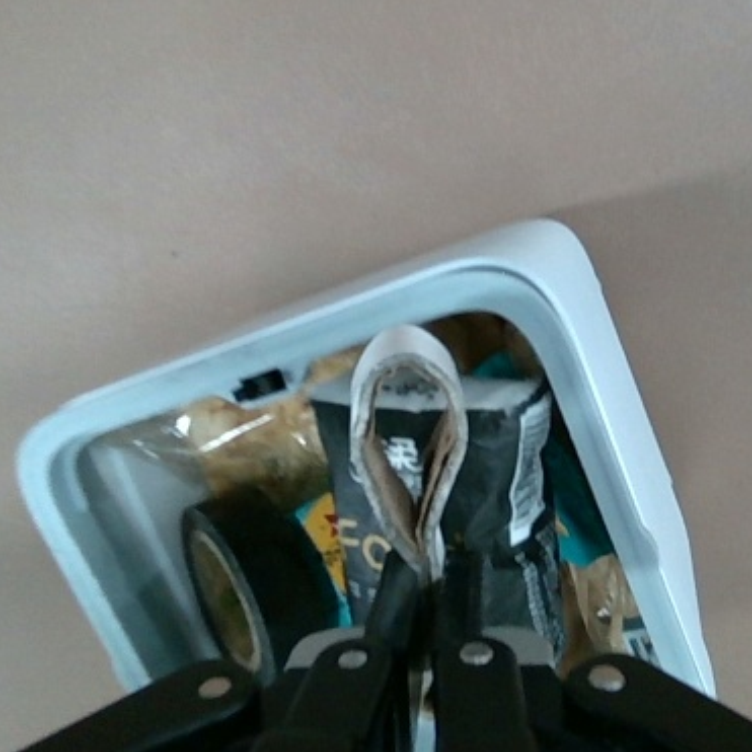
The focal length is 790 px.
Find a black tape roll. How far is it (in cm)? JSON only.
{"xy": [266, 592], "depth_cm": 20.9}
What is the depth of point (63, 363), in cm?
32.4
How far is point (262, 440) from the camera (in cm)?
22.1
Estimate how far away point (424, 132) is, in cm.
27.6
